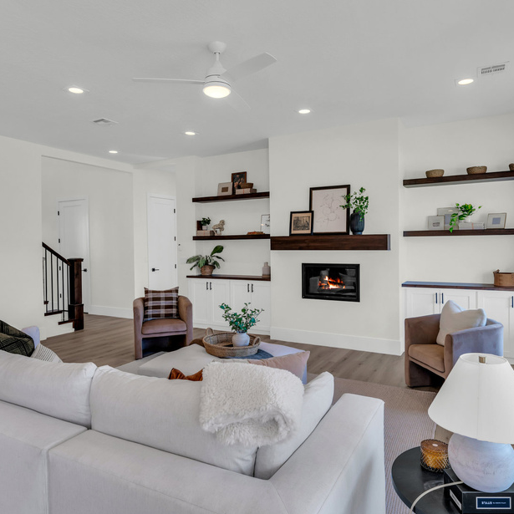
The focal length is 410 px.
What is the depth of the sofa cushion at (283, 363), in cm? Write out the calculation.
Endpoints: (248, 360), (305, 382)
Physical size ~ 29.1 cm
Apparent size = sqrt((305 - 248)**2 + (382 - 360)**2) = 61 px
Depth = focal length * physical size / apparent size = 410 * 29.1 / 61 = 195.6 cm
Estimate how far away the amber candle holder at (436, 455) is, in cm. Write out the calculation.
Endpoints: (434, 439), (434, 472)
Physical size ~ 12.1 cm
Apparent size = 472 - 439 = 33 px
Depth = focal length * physical size / apparent size = 410 * 12.1 / 33 = 150.3 cm
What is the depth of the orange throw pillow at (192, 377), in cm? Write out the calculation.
Endpoints: (169, 373), (202, 375)
Physical size ~ 14.4 cm
Apparent size = sqrt((202 - 169)**2 + (375 - 373)**2) = 33 px
Depth = focal length * physical size / apparent size = 410 * 14.4 / 33 = 178.9 cm
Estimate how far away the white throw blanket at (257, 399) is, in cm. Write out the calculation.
Endpoints: (200, 404), (302, 404)
Physical size ~ 32.1 cm
Apparent size = 302 - 200 = 102 px
Depth = focal length * physical size / apparent size = 410 * 32.1 / 102 = 129.0 cm
